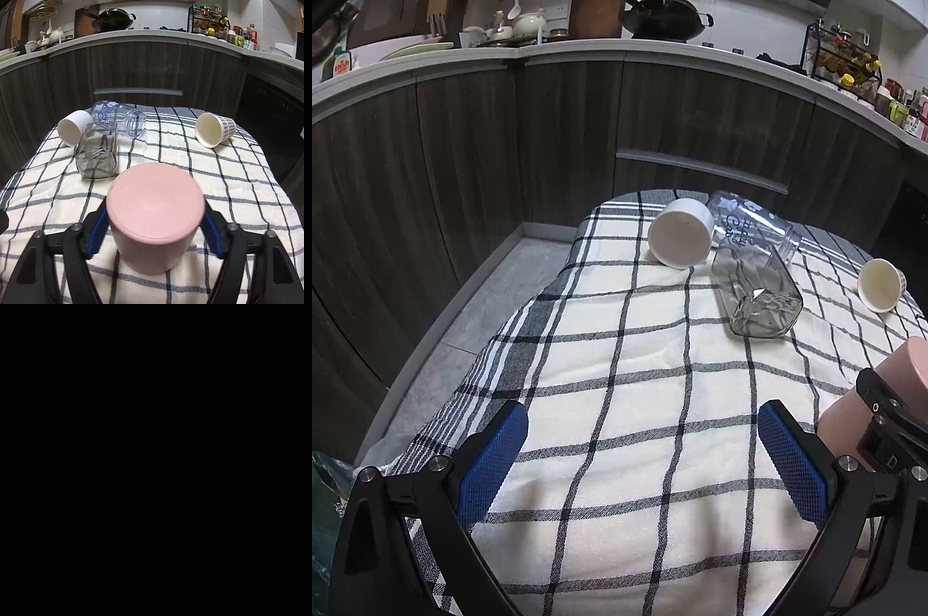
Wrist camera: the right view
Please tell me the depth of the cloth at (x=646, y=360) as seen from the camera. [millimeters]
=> Approximately 232mm.
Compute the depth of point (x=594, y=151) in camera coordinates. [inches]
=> 36.1in from the camera.
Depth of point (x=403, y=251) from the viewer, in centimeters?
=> Estimated at 57.6cm.
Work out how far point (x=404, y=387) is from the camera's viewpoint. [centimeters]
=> 64.8cm or so.
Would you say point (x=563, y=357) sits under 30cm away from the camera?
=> Yes
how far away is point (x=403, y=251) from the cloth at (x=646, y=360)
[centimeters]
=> It's about 69.2cm.
